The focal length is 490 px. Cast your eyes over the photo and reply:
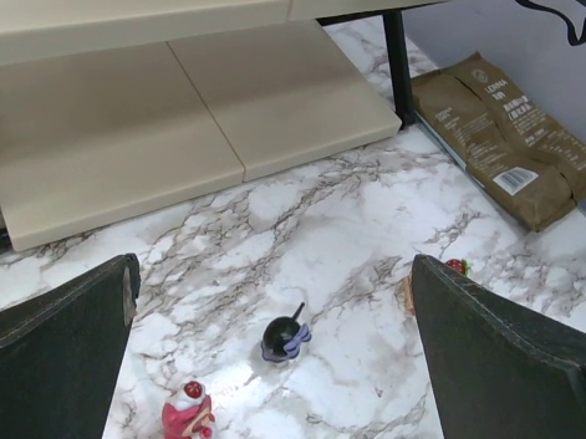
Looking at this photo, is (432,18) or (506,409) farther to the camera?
(432,18)

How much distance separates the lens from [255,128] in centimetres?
55.5

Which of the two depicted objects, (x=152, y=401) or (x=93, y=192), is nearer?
(x=152, y=401)

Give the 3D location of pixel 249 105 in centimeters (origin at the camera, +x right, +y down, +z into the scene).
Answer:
(-5.1, -13.5, 57.3)

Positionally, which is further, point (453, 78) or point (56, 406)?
point (453, 78)

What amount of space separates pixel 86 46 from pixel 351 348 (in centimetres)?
34.2

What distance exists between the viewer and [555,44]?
66.5cm

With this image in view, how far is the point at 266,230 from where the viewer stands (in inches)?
20.37

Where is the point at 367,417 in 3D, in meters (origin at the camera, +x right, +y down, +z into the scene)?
(0.067, 0.177, 0.438)

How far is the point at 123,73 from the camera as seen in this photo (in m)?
0.550

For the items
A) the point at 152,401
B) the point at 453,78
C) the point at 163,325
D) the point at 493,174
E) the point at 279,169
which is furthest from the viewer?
the point at 453,78

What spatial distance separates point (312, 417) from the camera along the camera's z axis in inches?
16.76

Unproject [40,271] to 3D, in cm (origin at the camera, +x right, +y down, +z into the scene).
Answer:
(-22.5, 4.6, 43.3)

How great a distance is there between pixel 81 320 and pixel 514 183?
23.80 inches

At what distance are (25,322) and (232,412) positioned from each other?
0.348 m

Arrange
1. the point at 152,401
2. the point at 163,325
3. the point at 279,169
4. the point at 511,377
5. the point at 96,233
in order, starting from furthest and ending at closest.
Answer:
the point at 279,169 → the point at 96,233 → the point at 163,325 → the point at 152,401 → the point at 511,377

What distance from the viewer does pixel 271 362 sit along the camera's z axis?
44.3cm

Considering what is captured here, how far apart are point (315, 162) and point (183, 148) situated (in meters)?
0.160

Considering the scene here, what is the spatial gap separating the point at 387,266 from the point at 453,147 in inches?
8.46

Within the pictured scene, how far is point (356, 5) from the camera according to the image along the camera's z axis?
1.292 feet

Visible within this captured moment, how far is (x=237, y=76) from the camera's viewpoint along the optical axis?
0.595 m

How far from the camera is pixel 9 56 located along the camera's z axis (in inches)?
10.90

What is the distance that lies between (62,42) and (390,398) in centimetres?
39.0
